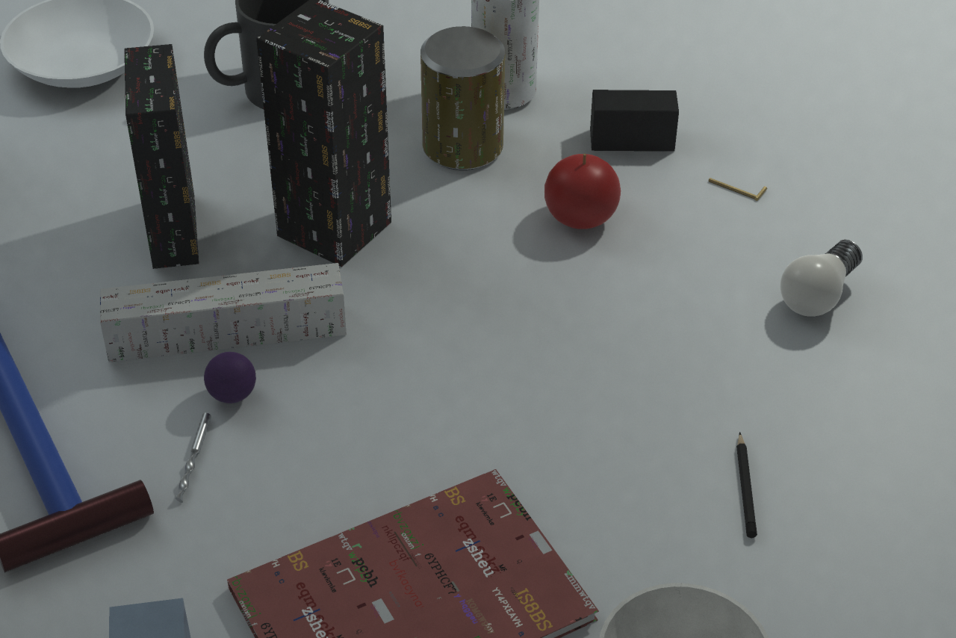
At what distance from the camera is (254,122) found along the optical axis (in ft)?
5.023

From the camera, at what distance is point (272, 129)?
133.0cm

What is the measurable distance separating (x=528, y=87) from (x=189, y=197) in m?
0.362

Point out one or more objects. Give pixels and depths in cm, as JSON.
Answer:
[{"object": "pencil", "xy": [746, 488], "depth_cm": 120.4}, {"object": "box", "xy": [160, 155], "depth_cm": 130.3}]

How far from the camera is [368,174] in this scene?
136.1 centimetres

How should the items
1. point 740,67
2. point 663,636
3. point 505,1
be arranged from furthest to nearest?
point 740,67, point 505,1, point 663,636

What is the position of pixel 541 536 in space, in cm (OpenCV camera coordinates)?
(4.5, 15.5, 116.5)

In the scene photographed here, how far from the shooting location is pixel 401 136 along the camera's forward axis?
4.979 feet

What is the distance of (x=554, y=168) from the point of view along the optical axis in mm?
1404

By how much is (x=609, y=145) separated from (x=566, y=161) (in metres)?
0.111

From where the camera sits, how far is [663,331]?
1333 mm

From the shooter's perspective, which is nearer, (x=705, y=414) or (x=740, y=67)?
(x=705, y=414)

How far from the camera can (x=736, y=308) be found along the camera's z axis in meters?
1.353

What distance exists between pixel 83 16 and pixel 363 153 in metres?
0.444

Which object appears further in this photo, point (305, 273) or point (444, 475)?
point (305, 273)

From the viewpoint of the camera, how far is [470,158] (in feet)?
4.816

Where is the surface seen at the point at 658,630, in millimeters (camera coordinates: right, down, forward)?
(121, 210, 1105)

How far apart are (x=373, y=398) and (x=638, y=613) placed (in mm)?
293
